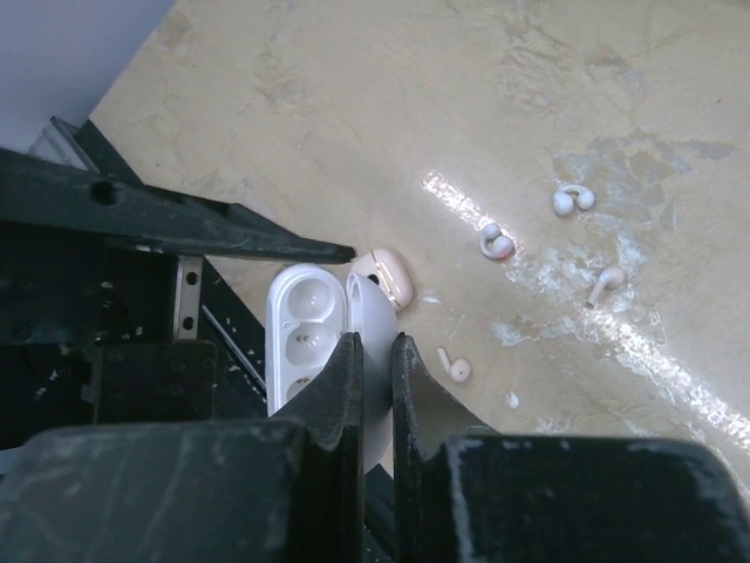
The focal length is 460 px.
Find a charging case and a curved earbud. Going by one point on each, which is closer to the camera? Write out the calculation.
Charging case: at (311, 311), depth ≈ 15.1 cm
Curved earbud: at (496, 245), depth ≈ 34.4 cm
Depths: 15.1 < 34.4
Closer: charging case
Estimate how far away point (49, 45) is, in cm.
52.0
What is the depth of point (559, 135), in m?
0.354
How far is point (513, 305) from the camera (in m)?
0.343
